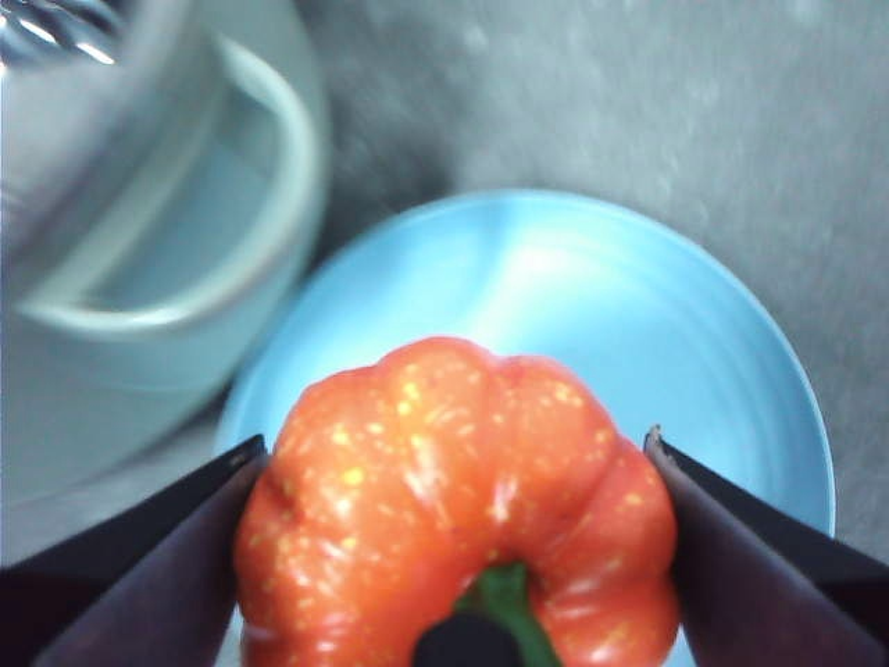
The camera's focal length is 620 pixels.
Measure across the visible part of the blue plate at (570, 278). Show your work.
Real size ≈ 18.2 cm
Edge pixels: (292, 308), (806, 378)
Size in pixels = √((806 - 292)² + (378 - 308)²) = 519 px
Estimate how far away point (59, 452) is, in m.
0.18
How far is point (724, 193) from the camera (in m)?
0.26
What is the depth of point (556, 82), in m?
0.27
